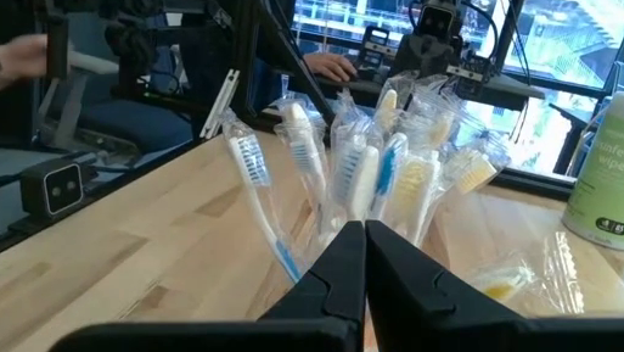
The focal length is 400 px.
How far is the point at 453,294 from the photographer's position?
64 mm

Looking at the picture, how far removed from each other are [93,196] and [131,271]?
0.472 feet

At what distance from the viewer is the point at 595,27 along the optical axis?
314.4 centimetres

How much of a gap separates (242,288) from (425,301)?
0.973ft

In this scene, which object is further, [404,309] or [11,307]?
[11,307]

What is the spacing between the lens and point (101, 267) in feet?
1.092

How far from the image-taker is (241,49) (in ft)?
2.436

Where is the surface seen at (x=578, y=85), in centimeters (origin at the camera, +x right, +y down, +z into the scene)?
(230.0, -77.6, 324.9)

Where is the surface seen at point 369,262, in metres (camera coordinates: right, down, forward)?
(0.013, 0.019, 0.088)

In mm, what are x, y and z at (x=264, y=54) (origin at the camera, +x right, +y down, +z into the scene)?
(-96, -250, 809)

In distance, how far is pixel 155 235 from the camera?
384mm

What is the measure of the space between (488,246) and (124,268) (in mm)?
392

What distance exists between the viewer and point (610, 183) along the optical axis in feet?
1.741

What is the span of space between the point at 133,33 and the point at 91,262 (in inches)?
23.55

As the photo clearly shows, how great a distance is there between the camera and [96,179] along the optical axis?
460 mm

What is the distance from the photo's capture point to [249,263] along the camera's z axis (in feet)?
1.213

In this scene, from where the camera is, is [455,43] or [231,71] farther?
[231,71]

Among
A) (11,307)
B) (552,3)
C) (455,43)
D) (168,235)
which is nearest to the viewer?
(11,307)

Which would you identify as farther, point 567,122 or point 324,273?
point 567,122

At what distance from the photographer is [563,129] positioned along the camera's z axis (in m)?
2.665

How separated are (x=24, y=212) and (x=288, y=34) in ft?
1.682

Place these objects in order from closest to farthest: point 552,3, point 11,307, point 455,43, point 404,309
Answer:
point 404,309
point 11,307
point 455,43
point 552,3

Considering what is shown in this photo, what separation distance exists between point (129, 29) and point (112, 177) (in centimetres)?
44.4
